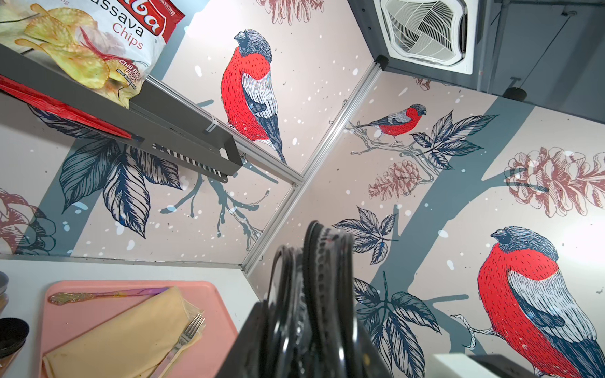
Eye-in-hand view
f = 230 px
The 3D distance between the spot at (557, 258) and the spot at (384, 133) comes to 525 millimeters.
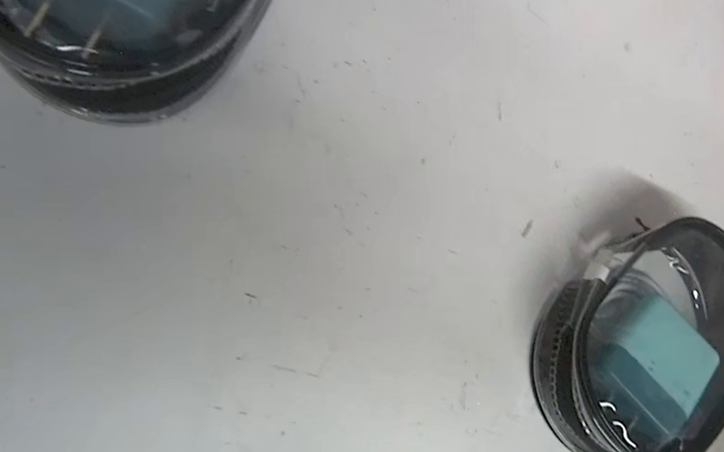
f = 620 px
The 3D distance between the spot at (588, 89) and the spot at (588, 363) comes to 120 millimeters.
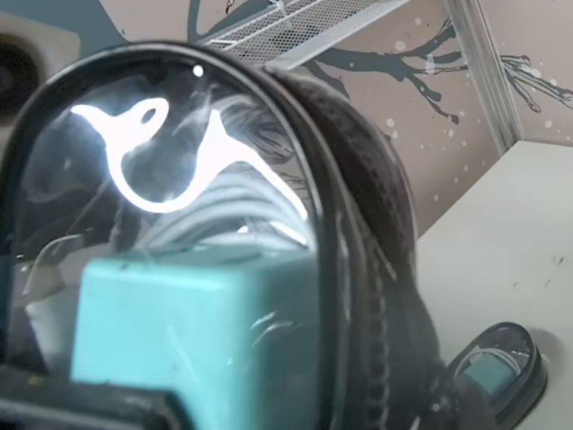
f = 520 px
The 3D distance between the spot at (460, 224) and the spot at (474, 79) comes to 260 millimeters.
